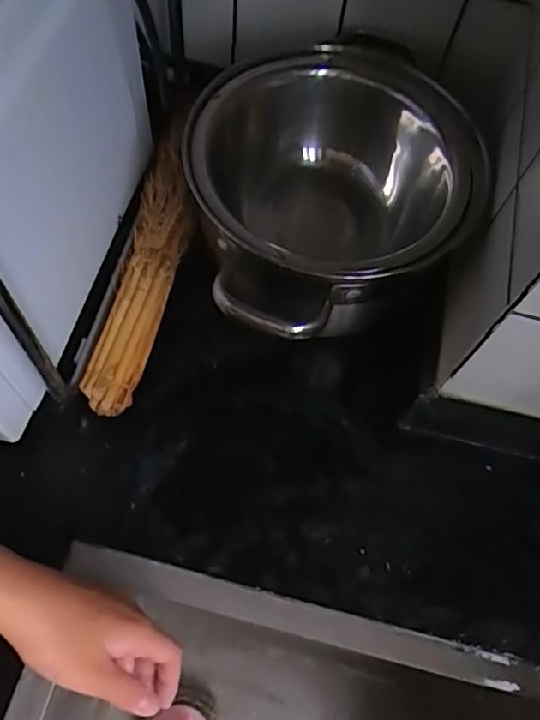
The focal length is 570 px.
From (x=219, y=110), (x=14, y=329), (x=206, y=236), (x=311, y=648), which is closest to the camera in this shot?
(x=14, y=329)

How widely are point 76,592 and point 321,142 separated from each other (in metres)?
0.399

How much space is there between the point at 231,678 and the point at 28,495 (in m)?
0.294

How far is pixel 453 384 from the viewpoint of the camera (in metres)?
0.435

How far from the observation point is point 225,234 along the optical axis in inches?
16.56

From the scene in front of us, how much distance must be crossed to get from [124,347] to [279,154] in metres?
0.220

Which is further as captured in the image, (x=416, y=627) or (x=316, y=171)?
(x=316, y=171)

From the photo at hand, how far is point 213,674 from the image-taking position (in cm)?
57.6

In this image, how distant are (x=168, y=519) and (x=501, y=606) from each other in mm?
265

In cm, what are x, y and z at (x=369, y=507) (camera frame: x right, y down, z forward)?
(8.0, 11.9, 46.3)

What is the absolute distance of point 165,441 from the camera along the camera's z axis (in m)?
0.472

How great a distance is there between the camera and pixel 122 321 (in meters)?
0.465

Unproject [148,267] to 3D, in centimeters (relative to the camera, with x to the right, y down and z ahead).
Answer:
(-10.3, -7.8, 48.7)

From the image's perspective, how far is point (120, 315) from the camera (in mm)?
469

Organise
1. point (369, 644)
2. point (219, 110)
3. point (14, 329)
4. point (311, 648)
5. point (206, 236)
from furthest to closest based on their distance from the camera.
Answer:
point (311, 648), point (206, 236), point (219, 110), point (369, 644), point (14, 329)

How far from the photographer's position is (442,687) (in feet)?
1.919

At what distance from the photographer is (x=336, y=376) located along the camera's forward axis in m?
0.516

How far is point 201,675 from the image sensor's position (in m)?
0.573

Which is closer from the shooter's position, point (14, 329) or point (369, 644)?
point (14, 329)

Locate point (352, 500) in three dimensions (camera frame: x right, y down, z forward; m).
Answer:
(0.067, 0.114, 0.466)

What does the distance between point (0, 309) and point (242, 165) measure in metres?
0.269

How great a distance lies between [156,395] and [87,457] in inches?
2.92

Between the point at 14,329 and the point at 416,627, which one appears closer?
the point at 14,329
